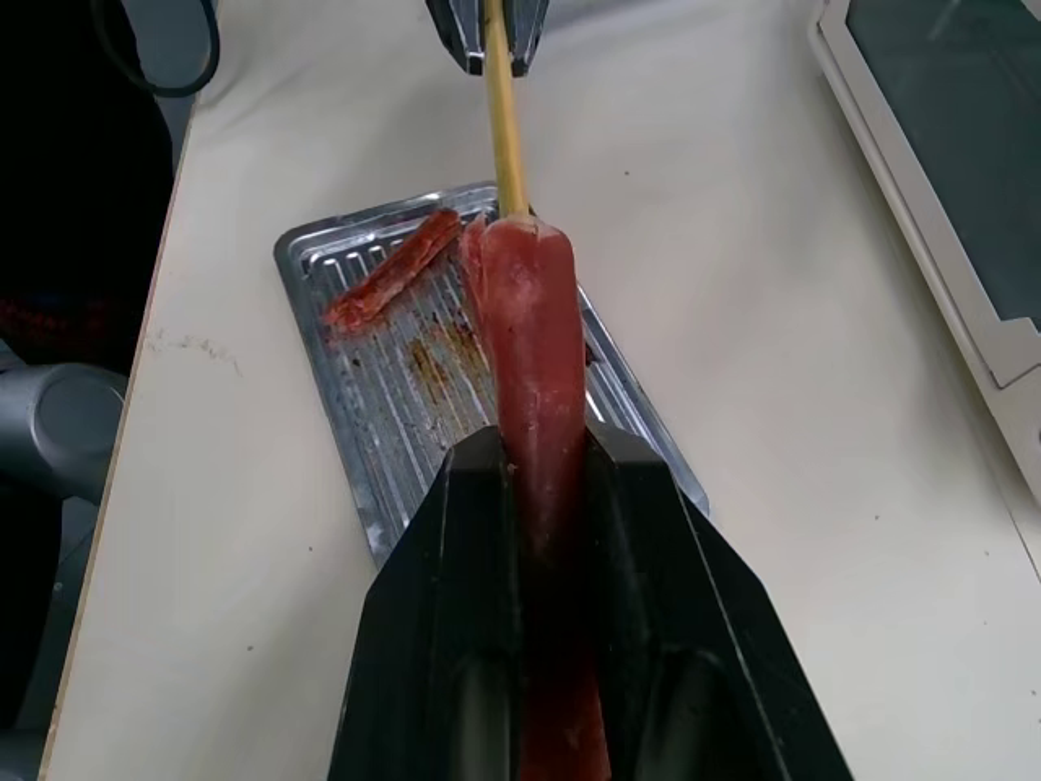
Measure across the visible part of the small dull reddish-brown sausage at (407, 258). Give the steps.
Real size ≈ 8.8 cm
Edges: (335, 328), (455, 213)
Size in the image = sqrt((455 - 335)^2 + (328 - 213)^2) = 166 px
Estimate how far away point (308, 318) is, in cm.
31.5
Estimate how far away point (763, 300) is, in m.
0.347
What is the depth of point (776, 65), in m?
0.435
